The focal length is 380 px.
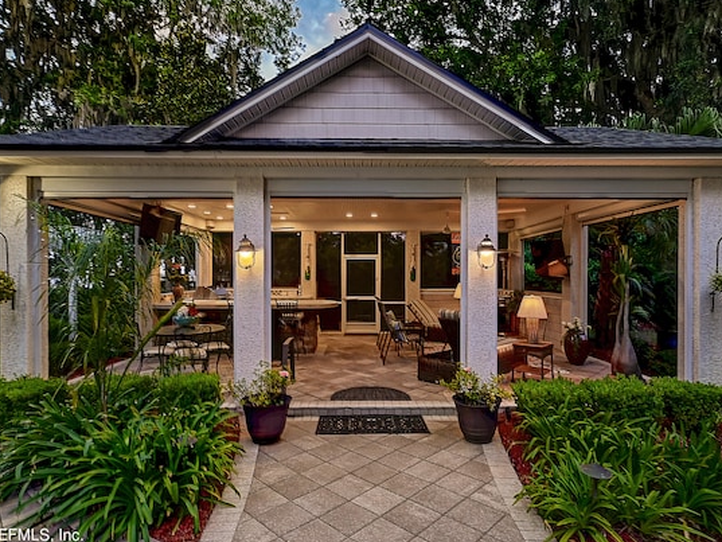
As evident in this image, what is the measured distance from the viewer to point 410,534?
2.95 m

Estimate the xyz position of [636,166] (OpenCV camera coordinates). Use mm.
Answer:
(3904, -1482, 5404)

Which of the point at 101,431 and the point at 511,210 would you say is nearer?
the point at 101,431

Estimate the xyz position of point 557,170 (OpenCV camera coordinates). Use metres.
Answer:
(2.84, -1.45, 5.52)

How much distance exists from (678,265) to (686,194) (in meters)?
1.06

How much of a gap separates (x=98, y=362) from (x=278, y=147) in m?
3.19

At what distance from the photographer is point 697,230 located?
539cm

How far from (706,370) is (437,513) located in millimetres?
4681

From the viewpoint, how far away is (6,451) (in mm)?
3398

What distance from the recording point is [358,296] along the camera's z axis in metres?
11.7

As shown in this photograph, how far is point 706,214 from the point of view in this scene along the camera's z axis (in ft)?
17.5

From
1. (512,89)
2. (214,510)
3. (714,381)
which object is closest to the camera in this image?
(214,510)

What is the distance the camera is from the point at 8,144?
190 inches

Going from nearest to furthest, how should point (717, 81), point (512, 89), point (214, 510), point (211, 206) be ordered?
point (214, 510)
point (211, 206)
point (717, 81)
point (512, 89)

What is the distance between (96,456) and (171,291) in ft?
25.6

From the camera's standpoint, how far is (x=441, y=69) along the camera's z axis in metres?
5.70

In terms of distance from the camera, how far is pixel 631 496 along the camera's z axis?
279 cm

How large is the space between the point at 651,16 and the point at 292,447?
1585 cm

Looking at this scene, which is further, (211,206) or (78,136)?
(211,206)

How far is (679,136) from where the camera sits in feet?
19.8

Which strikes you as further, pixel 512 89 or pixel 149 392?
pixel 512 89

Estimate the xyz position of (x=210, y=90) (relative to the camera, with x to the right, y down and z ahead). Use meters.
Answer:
(-5.42, -6.48, 13.86)

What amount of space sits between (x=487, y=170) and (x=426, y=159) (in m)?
0.99
